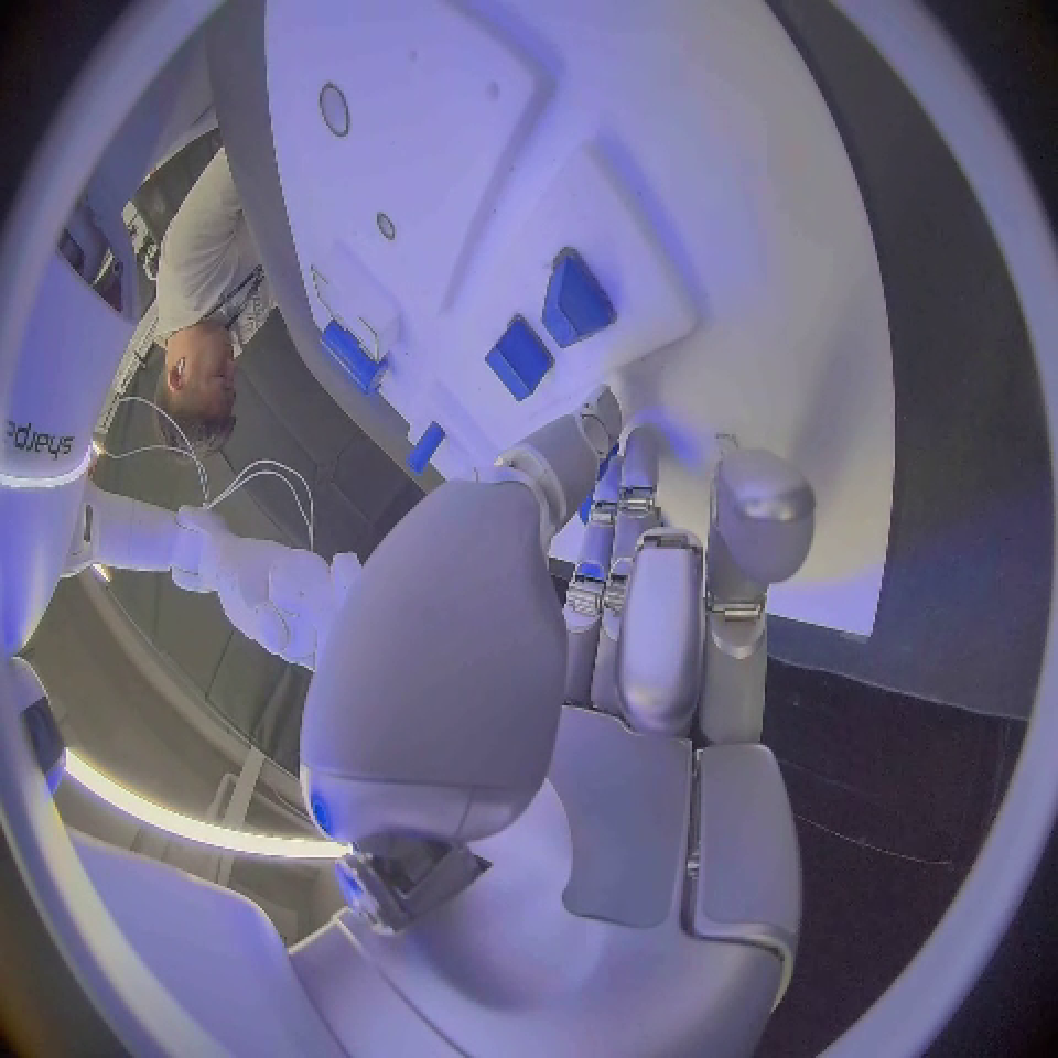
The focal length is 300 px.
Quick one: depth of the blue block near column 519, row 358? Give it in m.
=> 0.110 meters
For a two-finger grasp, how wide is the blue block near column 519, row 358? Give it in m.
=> 0.020 meters
